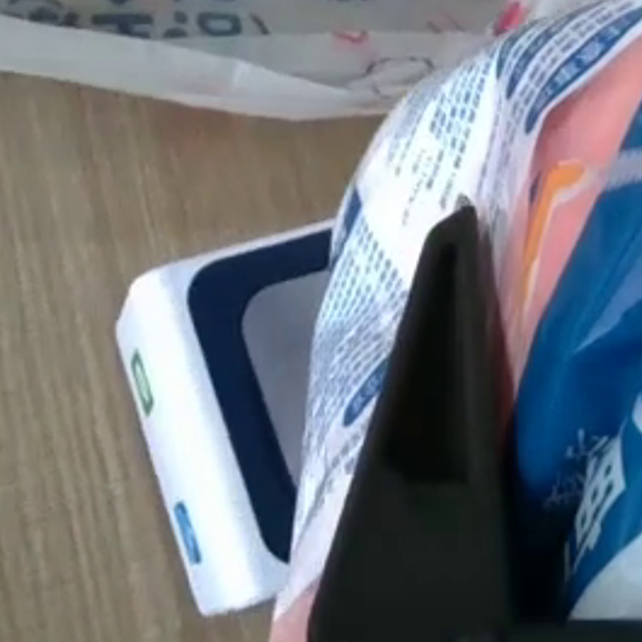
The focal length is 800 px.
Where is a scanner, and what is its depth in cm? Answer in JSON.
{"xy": [211, 437], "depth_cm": 20.8}
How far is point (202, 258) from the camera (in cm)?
22.1
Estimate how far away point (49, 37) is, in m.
0.24
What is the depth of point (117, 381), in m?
0.26
